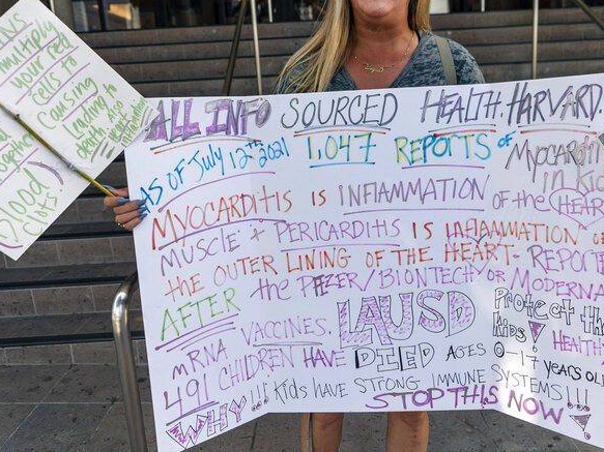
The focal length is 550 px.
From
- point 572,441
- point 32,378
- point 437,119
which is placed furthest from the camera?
point 32,378

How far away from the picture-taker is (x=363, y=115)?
1616 mm

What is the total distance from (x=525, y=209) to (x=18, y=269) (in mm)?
3692

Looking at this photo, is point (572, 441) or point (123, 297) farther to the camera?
point (572, 441)

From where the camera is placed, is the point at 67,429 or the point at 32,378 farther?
the point at 32,378

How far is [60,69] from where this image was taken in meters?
1.63

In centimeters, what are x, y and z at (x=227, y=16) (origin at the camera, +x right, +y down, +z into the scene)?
(-140, -402, 1053)

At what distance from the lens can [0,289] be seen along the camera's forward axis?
150 inches

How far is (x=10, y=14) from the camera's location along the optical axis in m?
1.57

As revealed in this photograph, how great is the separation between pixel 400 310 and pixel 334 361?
0.27 m

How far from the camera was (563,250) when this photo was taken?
1572mm

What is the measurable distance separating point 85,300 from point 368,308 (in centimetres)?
266

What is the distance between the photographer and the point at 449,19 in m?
6.46

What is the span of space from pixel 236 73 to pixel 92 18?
633cm

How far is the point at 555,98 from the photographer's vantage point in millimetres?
1510

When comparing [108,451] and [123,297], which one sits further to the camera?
[108,451]

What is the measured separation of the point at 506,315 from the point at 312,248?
65 centimetres

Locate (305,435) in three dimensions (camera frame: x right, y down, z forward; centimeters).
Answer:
(2, 74, 192)

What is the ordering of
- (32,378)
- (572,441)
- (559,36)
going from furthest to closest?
1. (559,36)
2. (32,378)
3. (572,441)

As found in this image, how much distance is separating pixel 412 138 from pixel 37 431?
2400 millimetres

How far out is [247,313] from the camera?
5.84 ft

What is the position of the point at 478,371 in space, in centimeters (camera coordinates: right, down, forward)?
(57, 47, 172)

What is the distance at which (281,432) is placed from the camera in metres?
2.69
